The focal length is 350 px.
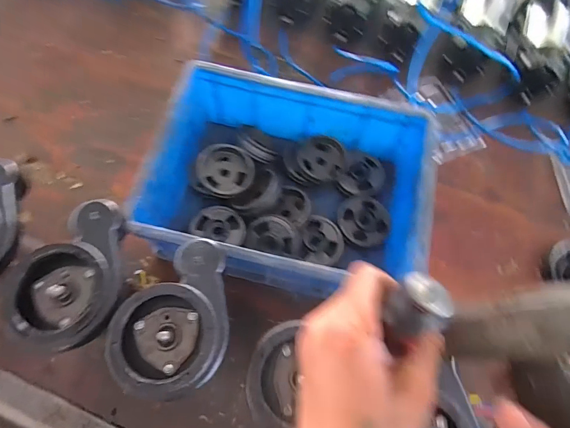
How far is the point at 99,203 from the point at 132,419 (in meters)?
0.311

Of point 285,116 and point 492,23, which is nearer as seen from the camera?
point 285,116

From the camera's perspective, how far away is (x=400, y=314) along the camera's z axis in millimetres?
212

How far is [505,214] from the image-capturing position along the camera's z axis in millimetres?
646

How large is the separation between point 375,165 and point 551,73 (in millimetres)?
389

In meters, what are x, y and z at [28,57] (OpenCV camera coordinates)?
(-0.638, -0.390, 0.881)

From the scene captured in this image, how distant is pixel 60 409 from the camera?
506mm

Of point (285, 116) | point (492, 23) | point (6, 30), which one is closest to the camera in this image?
point (285, 116)

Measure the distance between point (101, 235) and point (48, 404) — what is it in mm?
304

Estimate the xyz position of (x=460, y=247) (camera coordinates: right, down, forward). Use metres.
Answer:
(0.307, 0.058, 0.619)

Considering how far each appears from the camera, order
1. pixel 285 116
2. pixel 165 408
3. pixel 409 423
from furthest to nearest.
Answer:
pixel 285 116 → pixel 165 408 → pixel 409 423

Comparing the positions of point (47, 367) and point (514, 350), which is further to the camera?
point (47, 367)

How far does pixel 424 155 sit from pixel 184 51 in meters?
0.622

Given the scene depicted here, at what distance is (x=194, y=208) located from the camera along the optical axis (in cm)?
64.5

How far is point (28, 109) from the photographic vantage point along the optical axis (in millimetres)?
689

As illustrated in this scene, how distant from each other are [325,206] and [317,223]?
0.138 ft

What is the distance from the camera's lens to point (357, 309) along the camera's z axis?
205 millimetres

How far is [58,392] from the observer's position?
0.527m

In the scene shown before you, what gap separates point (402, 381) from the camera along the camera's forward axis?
0.205 metres

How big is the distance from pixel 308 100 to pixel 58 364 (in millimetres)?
567

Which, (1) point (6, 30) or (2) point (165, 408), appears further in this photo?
(1) point (6, 30)

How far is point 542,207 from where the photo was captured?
688 mm

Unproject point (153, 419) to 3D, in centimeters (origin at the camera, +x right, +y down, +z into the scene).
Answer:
(-18.7, 29.2, 50.3)
